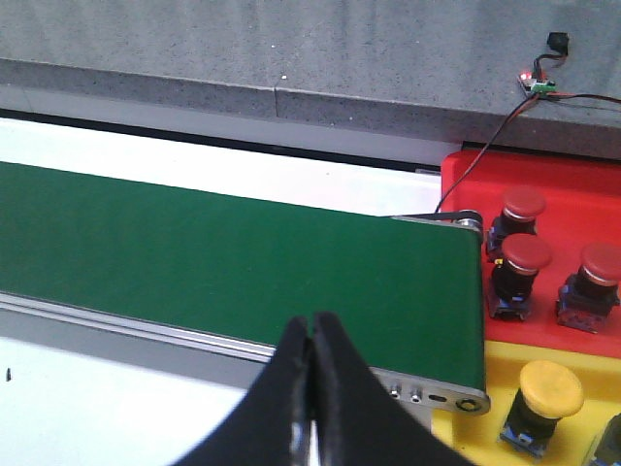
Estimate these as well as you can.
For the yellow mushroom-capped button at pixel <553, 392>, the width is 3.7 centimetres.
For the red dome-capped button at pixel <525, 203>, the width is 3.5 centimetres.
